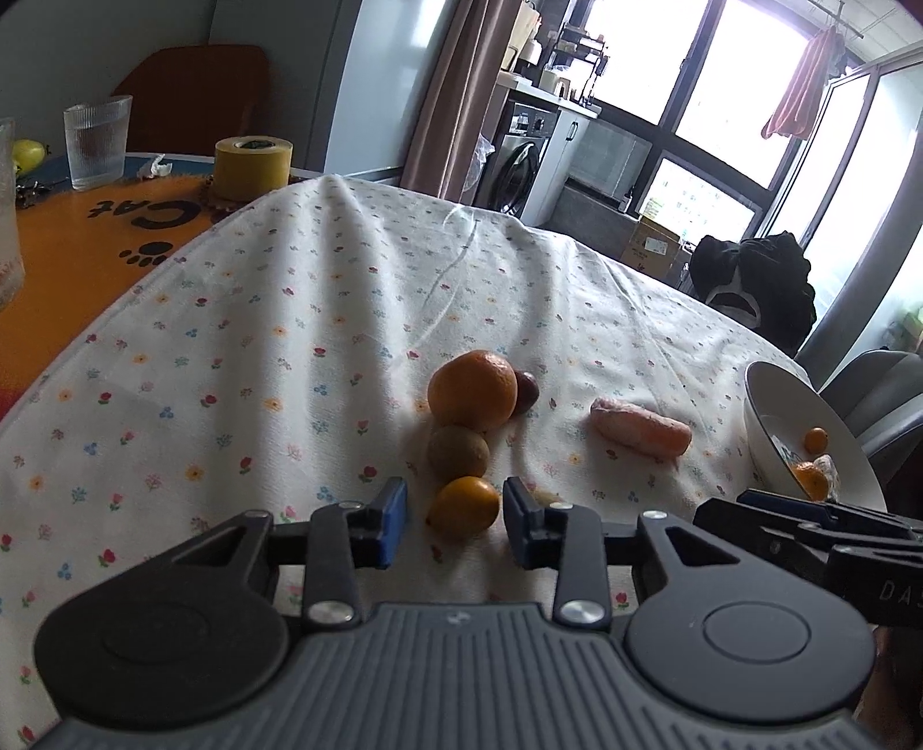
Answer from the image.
1. Is it wrong to say that the small orange fruit at pixel (466,506) sits right of the yellow tape roll from the camera's point of view?
No
2. From the camera's viewpoint, should the yellow tape roll be moved right or left to close the sideways gap to the small orange fruit at pixel (466,506)?
Right
3. For a time-of-flight sensor at the lens, would the yellow tape roll or the small orange fruit at pixel (466,506) return its echo later? Answer the yellow tape roll or the small orange fruit at pixel (466,506).
The yellow tape roll
4. If the small orange fruit at pixel (466,506) were moved to exactly where the yellow tape roll is, would it look bigger in the photo?
No
